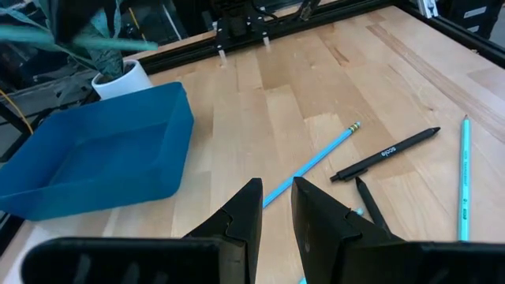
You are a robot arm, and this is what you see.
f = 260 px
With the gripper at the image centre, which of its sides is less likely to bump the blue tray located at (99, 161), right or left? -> Right
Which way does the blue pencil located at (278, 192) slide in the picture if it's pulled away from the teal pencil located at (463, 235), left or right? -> Left
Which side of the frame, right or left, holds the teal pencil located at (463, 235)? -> Right
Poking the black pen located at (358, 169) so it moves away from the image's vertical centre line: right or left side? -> Left
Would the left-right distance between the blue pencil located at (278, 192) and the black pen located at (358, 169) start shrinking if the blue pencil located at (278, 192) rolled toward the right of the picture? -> Yes
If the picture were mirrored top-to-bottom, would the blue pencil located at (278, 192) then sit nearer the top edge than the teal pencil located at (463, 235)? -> No
